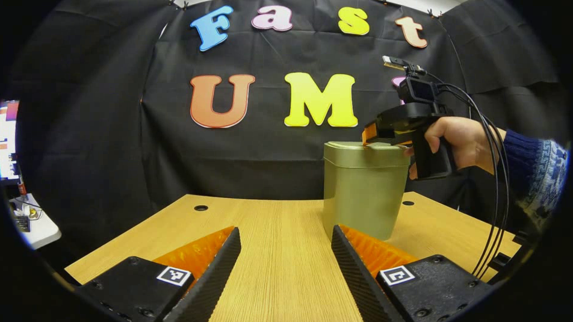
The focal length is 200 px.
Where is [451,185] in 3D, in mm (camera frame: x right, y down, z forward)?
(882, 167, 747)

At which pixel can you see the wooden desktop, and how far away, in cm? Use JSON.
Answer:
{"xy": [280, 283], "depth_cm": 29.1}

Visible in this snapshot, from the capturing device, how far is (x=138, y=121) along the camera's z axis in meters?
0.68

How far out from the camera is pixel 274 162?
796 millimetres

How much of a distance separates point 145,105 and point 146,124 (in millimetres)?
110

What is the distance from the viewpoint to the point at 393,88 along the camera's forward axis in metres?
0.82

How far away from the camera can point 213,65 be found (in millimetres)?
746

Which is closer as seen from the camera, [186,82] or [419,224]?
[419,224]

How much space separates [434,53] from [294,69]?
2.853ft

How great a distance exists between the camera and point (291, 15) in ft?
2.48

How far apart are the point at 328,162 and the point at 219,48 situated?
80.3 cm

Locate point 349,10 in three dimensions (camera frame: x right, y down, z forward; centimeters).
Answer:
(36.1, -96.6, 72.4)

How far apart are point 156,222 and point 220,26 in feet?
3.42

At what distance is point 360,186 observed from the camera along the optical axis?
0.38m

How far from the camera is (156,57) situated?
2.232 feet

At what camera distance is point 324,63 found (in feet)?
2.65

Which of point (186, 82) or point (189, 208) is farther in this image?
point (186, 82)

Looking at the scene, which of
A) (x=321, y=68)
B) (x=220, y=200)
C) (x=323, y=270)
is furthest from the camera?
(x=321, y=68)
